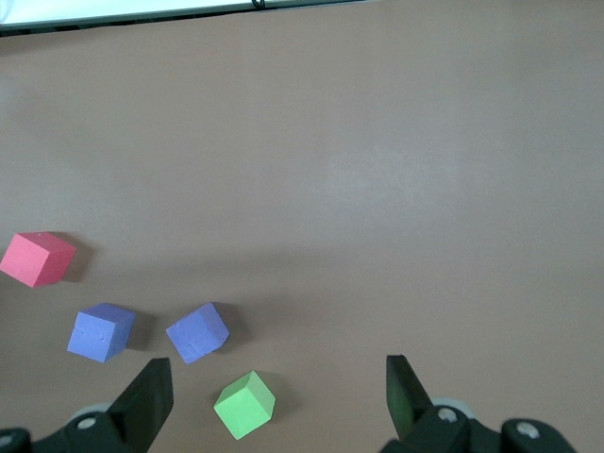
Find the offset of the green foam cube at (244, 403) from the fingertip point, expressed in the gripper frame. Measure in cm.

left: 7, down: 23, forward: 33

